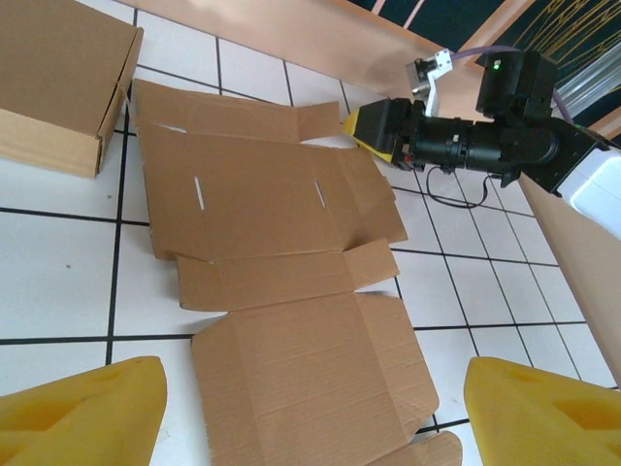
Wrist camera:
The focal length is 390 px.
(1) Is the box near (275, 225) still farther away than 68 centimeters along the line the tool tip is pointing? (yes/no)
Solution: No
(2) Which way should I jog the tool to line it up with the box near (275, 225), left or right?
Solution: left
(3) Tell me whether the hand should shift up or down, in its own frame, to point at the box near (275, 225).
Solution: Down
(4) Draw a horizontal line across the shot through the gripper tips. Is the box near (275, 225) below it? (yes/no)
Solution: No
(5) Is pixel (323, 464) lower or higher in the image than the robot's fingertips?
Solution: Lower
